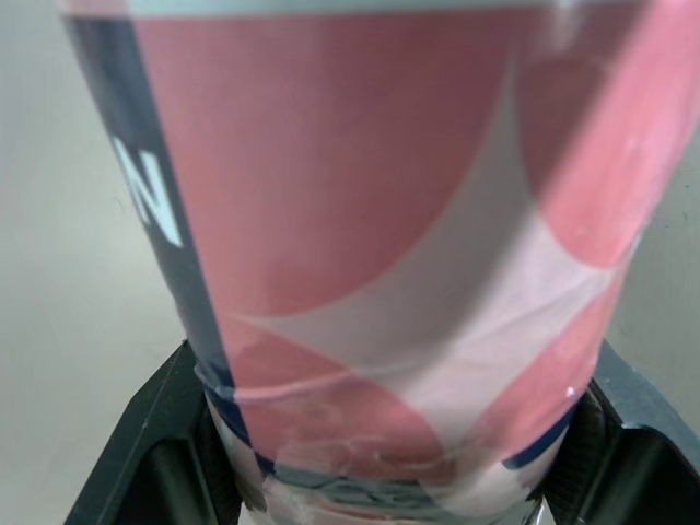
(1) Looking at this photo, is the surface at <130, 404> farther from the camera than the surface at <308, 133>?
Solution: yep
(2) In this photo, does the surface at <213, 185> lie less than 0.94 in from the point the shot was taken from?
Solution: nope
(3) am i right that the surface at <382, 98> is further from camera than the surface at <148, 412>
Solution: nope
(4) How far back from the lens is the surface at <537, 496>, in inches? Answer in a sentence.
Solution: Seen from the camera, the surface at <537, 496> lies at a depth of 2.6 in.
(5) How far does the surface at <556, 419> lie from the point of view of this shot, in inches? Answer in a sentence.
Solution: The distance between the lens and the surface at <556, 419> is 2.4 in.
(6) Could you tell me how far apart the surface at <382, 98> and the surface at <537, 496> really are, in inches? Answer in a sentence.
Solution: Taking depth into account, the surface at <382, 98> and the surface at <537, 496> are 2.5 in apart.
